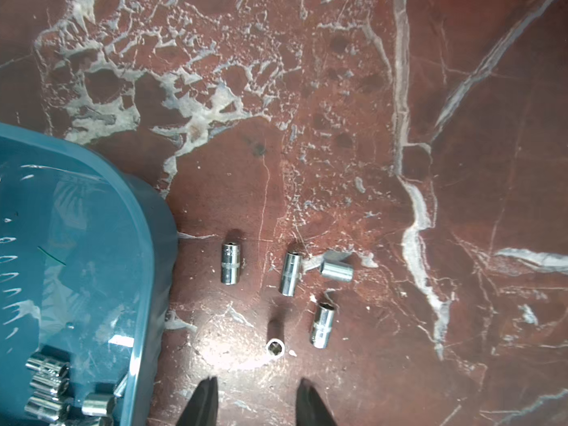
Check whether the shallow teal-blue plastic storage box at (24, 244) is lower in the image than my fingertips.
No.

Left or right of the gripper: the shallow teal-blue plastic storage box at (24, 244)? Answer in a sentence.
With respect to the fingers, the shallow teal-blue plastic storage box is located on the left.

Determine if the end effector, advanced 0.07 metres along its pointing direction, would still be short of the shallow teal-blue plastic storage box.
Yes.

